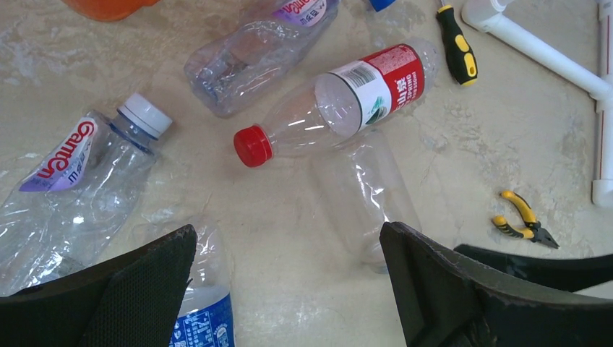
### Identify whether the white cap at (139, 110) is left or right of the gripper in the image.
left

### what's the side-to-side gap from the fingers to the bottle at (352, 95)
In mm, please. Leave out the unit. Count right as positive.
+43

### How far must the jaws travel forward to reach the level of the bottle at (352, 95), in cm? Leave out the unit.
15

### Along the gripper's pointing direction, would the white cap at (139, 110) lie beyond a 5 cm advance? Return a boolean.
True

